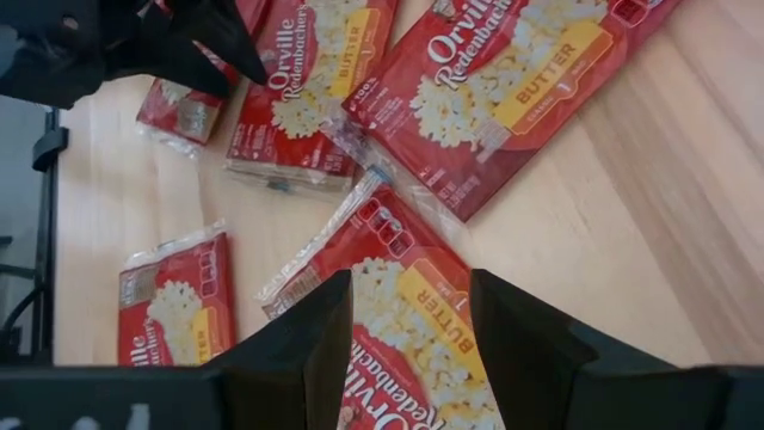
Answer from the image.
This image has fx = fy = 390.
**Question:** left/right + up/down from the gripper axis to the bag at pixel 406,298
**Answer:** right 0.3 centimetres, down 5.0 centimetres

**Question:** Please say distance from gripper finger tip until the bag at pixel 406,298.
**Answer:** approx. 8.7 centimetres

